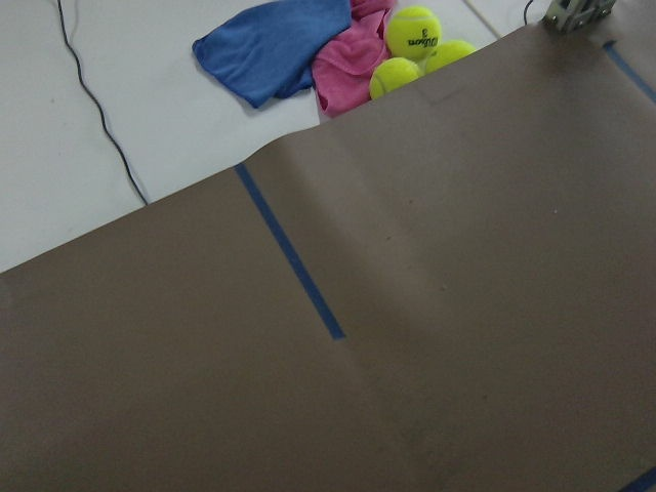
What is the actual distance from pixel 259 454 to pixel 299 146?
274 millimetres

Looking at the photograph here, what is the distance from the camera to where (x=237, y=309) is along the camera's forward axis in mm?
404

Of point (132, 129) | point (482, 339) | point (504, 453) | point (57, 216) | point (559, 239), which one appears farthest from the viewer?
point (132, 129)

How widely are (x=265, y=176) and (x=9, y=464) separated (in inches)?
12.26

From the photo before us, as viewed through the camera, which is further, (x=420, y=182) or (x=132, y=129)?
(x=132, y=129)

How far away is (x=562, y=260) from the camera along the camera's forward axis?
0.415m

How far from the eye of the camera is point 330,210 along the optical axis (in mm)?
435

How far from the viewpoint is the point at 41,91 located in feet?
2.033

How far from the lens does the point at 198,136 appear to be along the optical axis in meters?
0.593

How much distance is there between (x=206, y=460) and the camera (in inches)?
14.35

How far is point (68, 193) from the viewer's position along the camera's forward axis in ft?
1.846

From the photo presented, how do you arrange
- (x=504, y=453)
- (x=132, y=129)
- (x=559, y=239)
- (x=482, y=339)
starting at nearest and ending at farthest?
(x=504, y=453) → (x=482, y=339) → (x=559, y=239) → (x=132, y=129)

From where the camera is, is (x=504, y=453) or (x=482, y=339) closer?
(x=504, y=453)

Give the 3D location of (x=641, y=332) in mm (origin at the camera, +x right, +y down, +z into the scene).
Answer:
(259, 69, 393)

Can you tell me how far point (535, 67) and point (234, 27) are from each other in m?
0.388

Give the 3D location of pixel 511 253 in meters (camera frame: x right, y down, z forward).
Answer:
(0.161, 0.004, 0.418)

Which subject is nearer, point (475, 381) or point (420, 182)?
point (475, 381)

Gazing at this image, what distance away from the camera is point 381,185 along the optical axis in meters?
0.443

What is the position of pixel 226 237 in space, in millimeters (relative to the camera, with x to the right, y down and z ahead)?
(-92, -10, 427)

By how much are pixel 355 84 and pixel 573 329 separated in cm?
38.8

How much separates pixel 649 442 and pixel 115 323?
1.433 feet

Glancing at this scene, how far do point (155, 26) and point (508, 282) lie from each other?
57.5cm

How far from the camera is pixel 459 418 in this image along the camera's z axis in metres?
0.372
